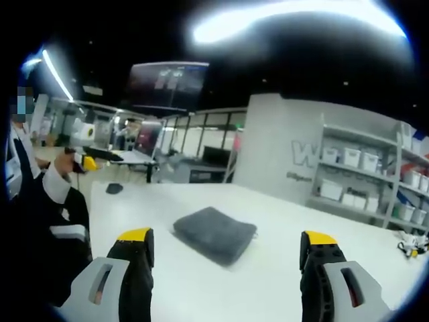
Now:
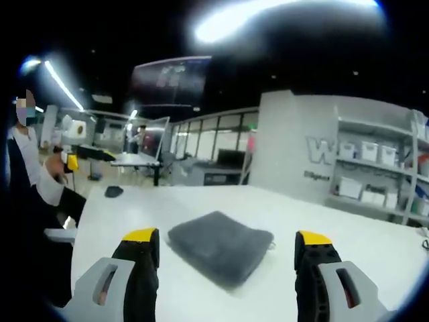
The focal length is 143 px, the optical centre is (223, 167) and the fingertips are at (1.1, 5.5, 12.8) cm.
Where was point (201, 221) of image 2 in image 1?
[198, 214]
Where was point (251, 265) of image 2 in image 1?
[240, 250]
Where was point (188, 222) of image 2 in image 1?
[189, 216]
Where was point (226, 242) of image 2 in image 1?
[220, 231]
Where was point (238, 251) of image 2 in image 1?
[230, 238]
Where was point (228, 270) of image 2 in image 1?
[223, 253]
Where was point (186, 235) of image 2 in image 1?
[188, 226]
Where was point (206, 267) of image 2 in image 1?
[207, 250]
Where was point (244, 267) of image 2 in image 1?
[236, 250]
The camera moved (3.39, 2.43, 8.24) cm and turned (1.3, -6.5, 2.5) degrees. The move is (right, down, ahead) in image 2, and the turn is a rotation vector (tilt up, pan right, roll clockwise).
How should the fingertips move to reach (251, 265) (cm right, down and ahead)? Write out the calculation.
Same point in image 1: (240, 250)
Lens distortion: too large to triangulate
Depth by eye ≈ 20.2 cm
Right of the camera ≈ 4.8 cm
Down from the camera ≈ 17.2 cm
Offset = (right, down, depth) - fingertips = (4.8, 17.2, 20.2) - (1.1, 5.5, 12.8) = (3.7, 11.7, 7.4) cm
If I closed now, would that point be between the fingertips? no
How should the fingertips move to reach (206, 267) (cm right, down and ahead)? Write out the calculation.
Same point in image 1: (207, 250)
Lens distortion: noticeable, but triangulation still works here
With the camera's turn undone = (207, 250) rotated by (-1.3, 6.5, -2.5) degrees = (227, 254)
Disparity in x = 227 - 206 = 21 px
Pixels from centre = 227 - 223 = 4 px
Depth = (focal length · move right - pixels from centre · move ahead) / disparity = (143 · 3.39 - 4 · 8.24) / 21 = (484.77 - 32.96) / 21 = 451.81 / 21 = 21.5 cm
Right of the camera ≈ -3.2 cm
Down from the camera ≈ 18.7 cm
Offset = (right, down, depth) - fingertips = (-3.2, 18.7, 21.5) - (1.1, 5.5, 12.8) = (-4.3, 13.2, 8.7) cm
If I closed now, would that point be between the fingertips? no
